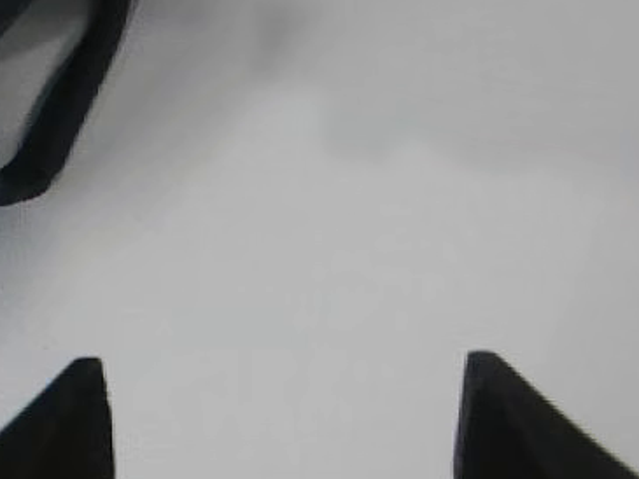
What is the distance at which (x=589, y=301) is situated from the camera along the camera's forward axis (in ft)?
0.961

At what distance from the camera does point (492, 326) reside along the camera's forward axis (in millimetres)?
292

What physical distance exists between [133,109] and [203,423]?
4.49 inches

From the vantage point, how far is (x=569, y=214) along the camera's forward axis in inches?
11.74

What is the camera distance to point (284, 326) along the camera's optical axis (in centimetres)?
29.2

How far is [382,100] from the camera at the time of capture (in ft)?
1.005

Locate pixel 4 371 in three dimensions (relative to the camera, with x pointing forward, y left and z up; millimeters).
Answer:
(291, 108, -45)

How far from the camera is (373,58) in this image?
309 mm

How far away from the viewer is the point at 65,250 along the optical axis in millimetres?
298

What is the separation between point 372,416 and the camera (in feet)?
0.941

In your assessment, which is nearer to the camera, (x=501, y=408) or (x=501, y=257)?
(x=501, y=408)

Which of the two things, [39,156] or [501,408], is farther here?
[39,156]

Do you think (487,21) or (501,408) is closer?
(501,408)

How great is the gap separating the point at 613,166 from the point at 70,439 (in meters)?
0.247

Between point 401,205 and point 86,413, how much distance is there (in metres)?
0.208

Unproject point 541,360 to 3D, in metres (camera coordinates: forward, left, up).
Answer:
(0.290, -0.074, -0.040)

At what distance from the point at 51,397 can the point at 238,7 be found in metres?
0.237

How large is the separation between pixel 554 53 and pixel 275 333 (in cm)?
14.0

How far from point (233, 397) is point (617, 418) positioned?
126 mm

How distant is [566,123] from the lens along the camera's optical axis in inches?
11.98

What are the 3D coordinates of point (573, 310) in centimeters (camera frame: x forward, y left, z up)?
(29.2, -8.5, -2.4)
